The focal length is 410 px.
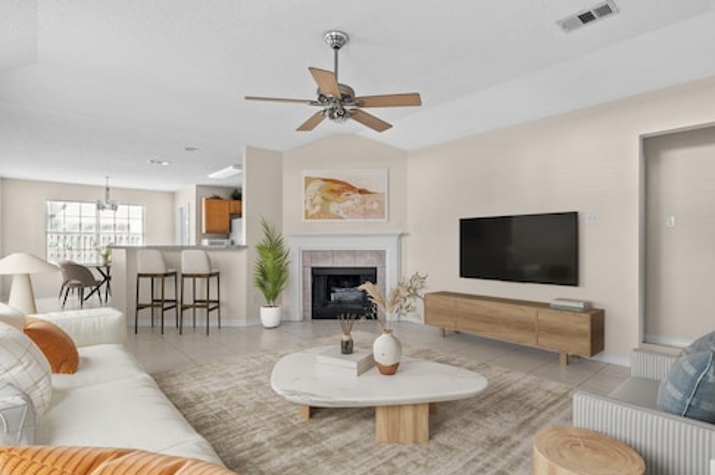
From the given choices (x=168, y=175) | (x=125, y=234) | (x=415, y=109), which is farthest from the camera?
(x=125, y=234)

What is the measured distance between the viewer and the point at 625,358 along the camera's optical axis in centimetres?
374

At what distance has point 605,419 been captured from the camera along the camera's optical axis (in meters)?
1.60

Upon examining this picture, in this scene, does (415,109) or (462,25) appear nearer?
(462,25)

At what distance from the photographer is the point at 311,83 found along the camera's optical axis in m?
3.91

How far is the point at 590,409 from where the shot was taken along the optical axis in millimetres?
1650

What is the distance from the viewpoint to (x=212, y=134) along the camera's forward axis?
18.6 ft

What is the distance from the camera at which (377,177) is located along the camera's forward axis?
6.00 metres

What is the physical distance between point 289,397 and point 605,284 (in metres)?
3.27

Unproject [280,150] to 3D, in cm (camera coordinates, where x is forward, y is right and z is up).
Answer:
(622, -112, 128)

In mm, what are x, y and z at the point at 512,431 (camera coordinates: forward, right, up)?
(2471, 960, -1196)

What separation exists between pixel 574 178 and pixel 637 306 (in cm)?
140

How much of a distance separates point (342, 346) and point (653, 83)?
3.50m

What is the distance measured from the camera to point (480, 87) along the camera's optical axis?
159 inches

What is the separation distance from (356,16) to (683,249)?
364 cm

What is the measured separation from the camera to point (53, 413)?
6.38ft

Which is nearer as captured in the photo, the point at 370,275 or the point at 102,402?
the point at 102,402

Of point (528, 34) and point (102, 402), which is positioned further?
point (528, 34)

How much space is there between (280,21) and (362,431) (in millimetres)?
2773

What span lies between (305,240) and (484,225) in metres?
2.61

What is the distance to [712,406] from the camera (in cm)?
149

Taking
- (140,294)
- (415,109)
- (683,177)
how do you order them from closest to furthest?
(683,177), (415,109), (140,294)

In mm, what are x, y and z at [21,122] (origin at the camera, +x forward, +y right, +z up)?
(5182, -3938, 1350)
